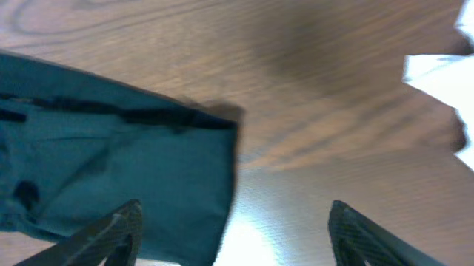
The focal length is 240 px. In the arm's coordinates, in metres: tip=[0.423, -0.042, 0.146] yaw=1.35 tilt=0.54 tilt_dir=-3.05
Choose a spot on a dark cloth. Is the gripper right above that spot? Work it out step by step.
Dark cloth: pixel (106, 146)
Spot straight below the gripper: (262, 177)
Offset right in the image ≈ -0.173 m
Offset up in the image ≈ 0.032 m
Image right, in the arm's axes = (cos(yaw), sin(yaw)) = (cos(1.35), sin(1.35)) = (0.219, 0.976)
Image up, in the arm's axes = (-sin(yaw), cos(yaw)) = (-0.976, 0.219)
Move = offset right × image right + offset up × image up = -0.173 × (0.219, 0.976) + 0.032 × (-0.976, 0.219) = (-0.069, -0.162) m
Goal = tip + move = (0.423, -0.042) + (-0.069, -0.162) = (0.354, -0.204) m
Distance to move = √((-0.069)² + (-0.162)²) = 0.176 m
Lined up (within 0.02 m)? 0.176 ≥ 0.02, so no
